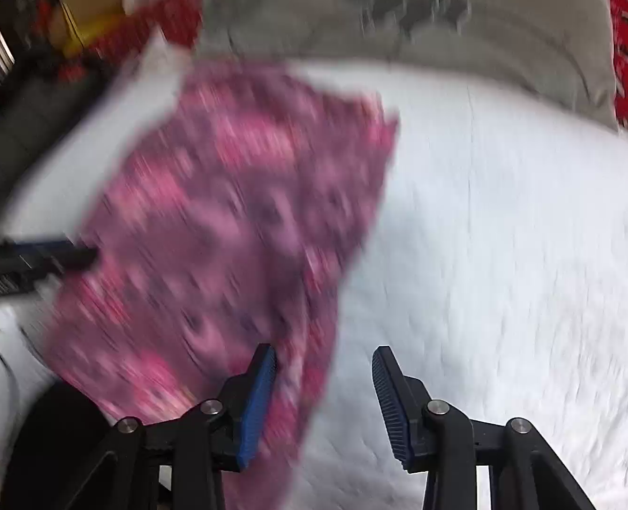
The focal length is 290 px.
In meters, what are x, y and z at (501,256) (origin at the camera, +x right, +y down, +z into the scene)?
(0.116, -0.001, 0.153)

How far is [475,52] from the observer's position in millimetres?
251

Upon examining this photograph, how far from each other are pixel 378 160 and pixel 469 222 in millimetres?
72

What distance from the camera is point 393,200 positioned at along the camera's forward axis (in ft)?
0.62

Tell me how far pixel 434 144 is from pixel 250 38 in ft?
1.04

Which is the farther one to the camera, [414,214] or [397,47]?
[397,47]

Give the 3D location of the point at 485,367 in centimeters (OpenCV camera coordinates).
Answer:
(9.1, 5.8, 12.6)

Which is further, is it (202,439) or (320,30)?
(320,30)

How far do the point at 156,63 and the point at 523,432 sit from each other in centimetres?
77.5

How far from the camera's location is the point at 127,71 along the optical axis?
1.564 feet

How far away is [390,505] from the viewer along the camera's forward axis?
0.330ft

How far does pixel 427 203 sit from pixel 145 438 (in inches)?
7.67

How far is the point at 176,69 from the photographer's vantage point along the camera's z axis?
428 millimetres

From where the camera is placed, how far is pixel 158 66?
0.48 metres

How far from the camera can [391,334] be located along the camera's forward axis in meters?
0.15

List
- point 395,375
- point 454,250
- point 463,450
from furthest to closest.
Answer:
point 454,250 > point 395,375 > point 463,450

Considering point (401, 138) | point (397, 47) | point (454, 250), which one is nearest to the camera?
point (454, 250)

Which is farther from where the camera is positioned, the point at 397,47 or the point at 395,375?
the point at 397,47

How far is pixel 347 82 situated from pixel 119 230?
0.27 metres

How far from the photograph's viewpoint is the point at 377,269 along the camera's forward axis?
16.7 centimetres

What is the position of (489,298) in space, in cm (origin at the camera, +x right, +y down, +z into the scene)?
(10.1, 2.3, 14.3)

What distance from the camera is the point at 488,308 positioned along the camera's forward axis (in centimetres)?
14.0
